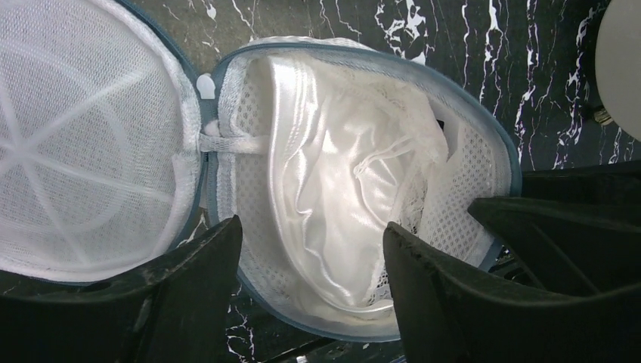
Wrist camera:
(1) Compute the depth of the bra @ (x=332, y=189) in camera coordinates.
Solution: 193 mm
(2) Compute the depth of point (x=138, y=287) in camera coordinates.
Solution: 70 mm
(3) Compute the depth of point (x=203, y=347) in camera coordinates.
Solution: 100 mm
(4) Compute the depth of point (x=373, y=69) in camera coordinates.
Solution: 166 mm
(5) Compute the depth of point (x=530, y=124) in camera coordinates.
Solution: 369 mm
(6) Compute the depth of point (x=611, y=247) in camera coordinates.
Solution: 145 mm
